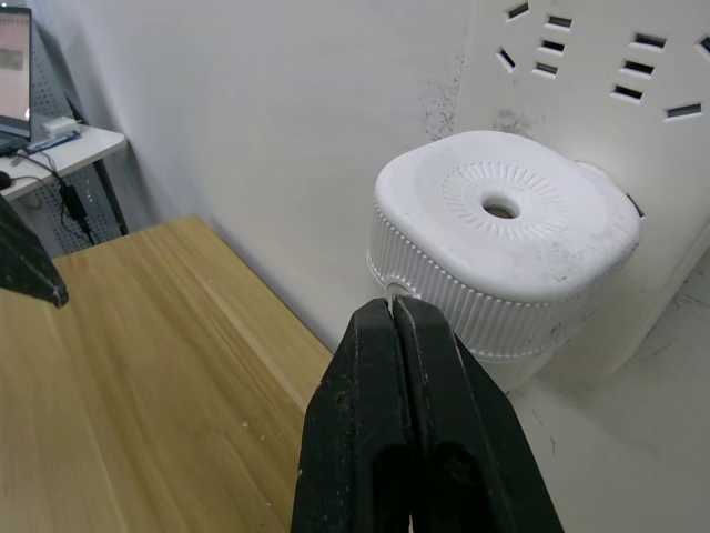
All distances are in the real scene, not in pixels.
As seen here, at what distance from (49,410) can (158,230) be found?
0.273 m

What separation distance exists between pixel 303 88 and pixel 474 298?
234mm

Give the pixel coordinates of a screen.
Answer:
(14, 56)

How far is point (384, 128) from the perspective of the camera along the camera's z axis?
0.229m

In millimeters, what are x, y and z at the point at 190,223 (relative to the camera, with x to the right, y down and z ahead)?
(-222, -58, 583)

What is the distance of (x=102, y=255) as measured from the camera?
51.7cm

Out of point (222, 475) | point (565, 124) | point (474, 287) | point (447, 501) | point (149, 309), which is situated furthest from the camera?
point (149, 309)

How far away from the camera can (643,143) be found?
0.360 feet

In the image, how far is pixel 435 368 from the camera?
6.8cm

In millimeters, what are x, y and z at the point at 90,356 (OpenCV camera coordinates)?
(-244, 83, 398)

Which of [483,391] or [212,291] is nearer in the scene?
[483,391]

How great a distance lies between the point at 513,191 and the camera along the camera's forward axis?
10.4 cm

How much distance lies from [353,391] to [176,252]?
0.510 metres

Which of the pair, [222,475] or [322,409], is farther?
[222,475]

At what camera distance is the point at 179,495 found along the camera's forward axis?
0.304 metres

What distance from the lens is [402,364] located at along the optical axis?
71 millimetres

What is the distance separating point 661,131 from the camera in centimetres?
10.6

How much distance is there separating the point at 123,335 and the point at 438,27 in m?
0.390

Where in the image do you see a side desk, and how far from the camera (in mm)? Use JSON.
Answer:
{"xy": [61, 151], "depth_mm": 858}
